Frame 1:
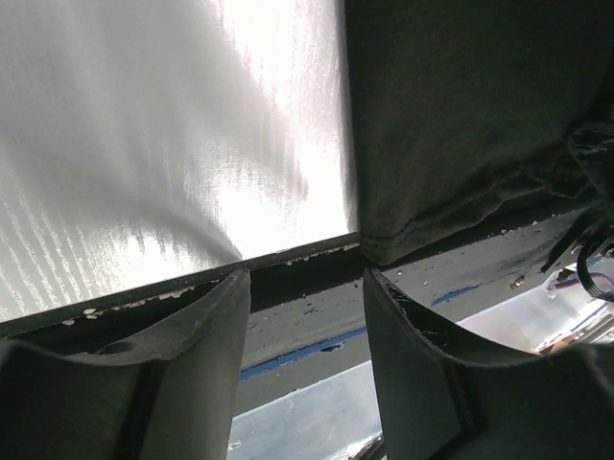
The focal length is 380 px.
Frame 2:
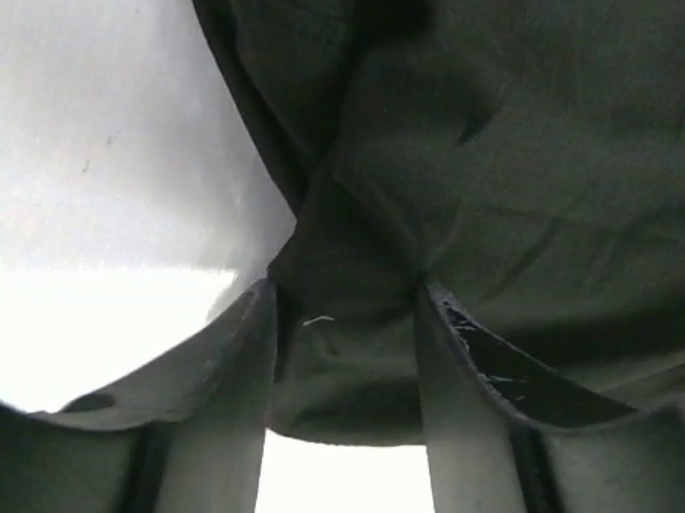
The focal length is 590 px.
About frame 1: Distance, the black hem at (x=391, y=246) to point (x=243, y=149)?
7.7 centimeters
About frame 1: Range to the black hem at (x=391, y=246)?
15.6 centimeters
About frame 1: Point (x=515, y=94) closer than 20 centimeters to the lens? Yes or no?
Yes
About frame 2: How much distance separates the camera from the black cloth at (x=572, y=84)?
13.2 centimeters
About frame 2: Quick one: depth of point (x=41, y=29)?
11.2 centimeters
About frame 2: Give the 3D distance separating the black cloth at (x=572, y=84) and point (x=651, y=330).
8.5 centimeters
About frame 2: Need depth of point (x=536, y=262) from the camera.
15.3 centimeters
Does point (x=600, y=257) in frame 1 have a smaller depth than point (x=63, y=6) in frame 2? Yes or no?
No
